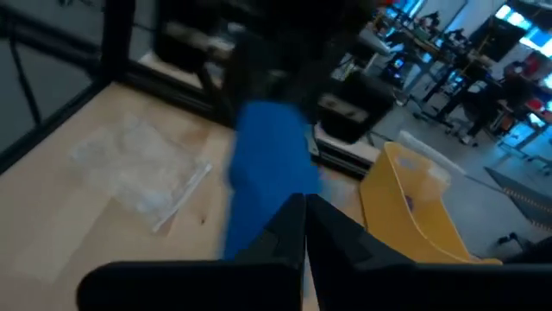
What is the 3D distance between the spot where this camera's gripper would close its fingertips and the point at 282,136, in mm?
59

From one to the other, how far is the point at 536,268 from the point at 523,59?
5100 millimetres

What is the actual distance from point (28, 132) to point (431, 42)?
15.431 feet

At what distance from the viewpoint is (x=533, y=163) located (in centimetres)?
443.5

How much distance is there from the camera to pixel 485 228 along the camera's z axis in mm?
2526

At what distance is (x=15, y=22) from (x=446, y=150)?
401.6cm

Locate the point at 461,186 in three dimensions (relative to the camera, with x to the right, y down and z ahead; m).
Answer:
(1.971, 0.316, 2.973)

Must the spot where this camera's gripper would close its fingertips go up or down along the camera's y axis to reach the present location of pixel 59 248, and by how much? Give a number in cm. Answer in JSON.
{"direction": "down", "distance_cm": 8.2}

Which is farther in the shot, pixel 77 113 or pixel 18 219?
pixel 77 113

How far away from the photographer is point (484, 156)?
13.111 ft

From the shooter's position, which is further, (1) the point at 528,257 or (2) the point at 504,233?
(2) the point at 504,233

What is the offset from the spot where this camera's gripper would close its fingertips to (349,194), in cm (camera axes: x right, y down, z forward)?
(14.3, 6.4, 49.4)

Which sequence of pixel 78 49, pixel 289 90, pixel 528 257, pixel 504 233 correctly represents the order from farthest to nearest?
pixel 504 233 > pixel 528 257 > pixel 78 49 > pixel 289 90

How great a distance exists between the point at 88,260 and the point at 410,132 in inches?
143.73

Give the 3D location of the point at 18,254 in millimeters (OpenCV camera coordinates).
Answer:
(-266, 100, 283)

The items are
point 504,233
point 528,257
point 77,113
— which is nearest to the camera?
point 77,113

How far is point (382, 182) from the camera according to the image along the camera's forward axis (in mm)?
543

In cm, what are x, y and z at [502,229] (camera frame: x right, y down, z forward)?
(216.2, 70.0, 266.3)

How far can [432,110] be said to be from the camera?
13.553 ft

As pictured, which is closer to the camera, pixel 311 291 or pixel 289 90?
pixel 289 90

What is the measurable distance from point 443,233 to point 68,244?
0.619 metres

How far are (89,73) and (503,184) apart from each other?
4463 millimetres

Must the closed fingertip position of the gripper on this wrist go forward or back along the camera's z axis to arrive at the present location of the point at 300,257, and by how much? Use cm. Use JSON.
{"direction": "back", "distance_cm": 4.8}

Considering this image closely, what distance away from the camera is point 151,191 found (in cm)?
40.2

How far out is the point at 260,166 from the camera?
0.486ft

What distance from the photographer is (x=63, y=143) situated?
1.288 ft

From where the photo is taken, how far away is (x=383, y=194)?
1.727 ft
